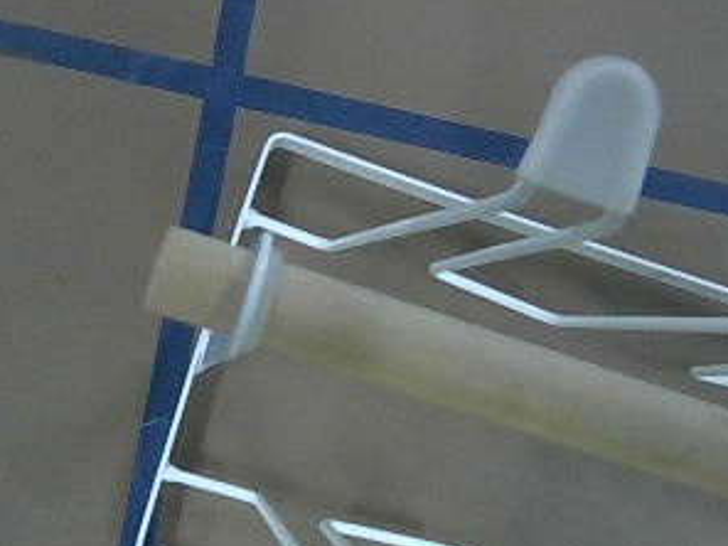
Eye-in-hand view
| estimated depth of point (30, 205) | 33.5 centimeters |
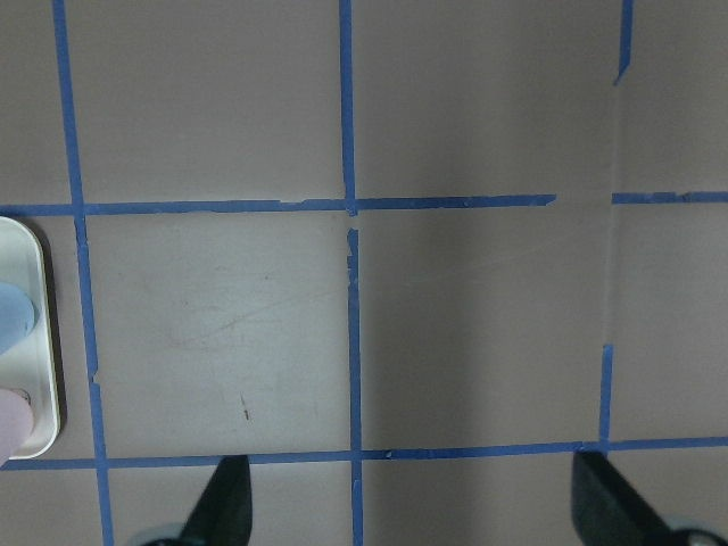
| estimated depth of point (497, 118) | 46.6 centimeters |
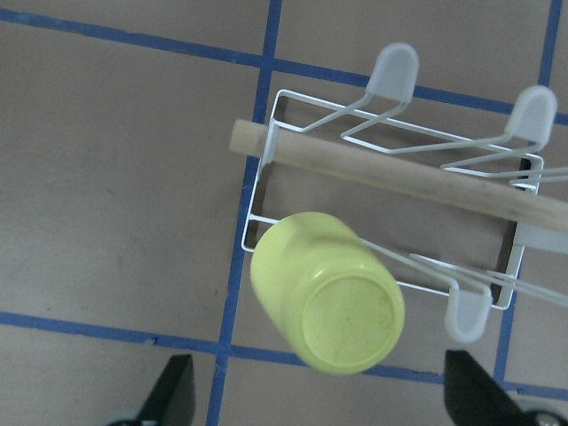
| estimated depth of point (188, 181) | 33.4 centimeters |
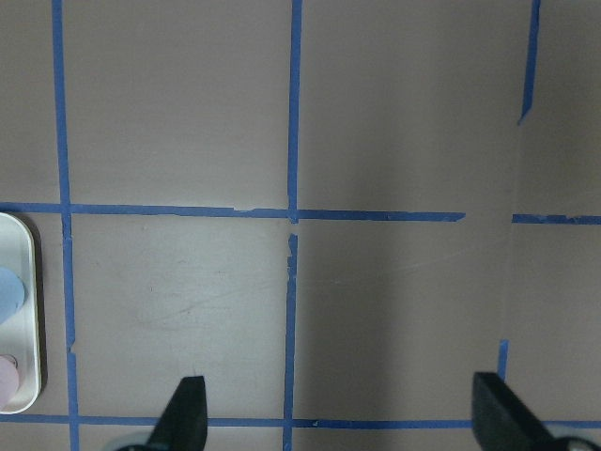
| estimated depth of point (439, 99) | 45.4 centimeters |
